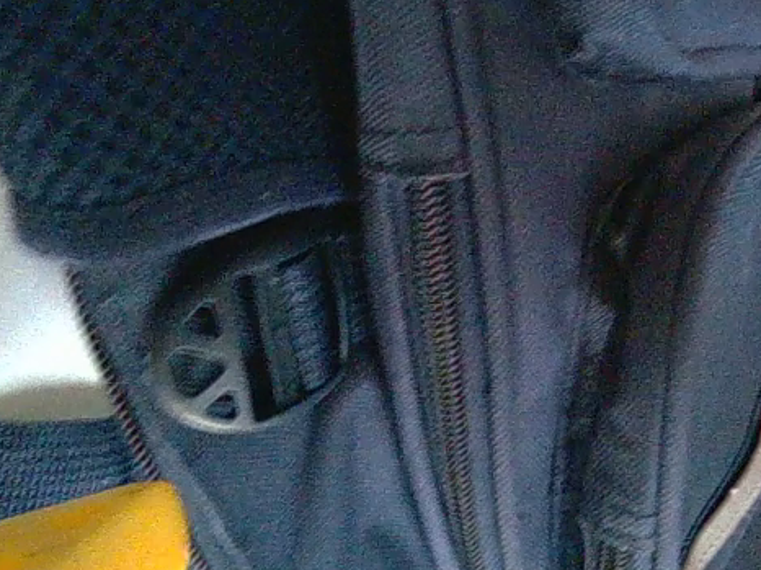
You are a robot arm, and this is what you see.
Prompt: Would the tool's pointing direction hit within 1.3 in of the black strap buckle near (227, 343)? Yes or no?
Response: no

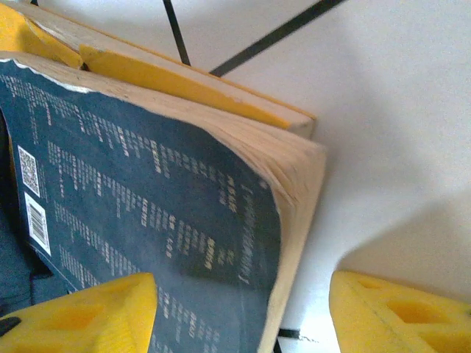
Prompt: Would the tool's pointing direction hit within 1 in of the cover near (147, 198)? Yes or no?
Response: no

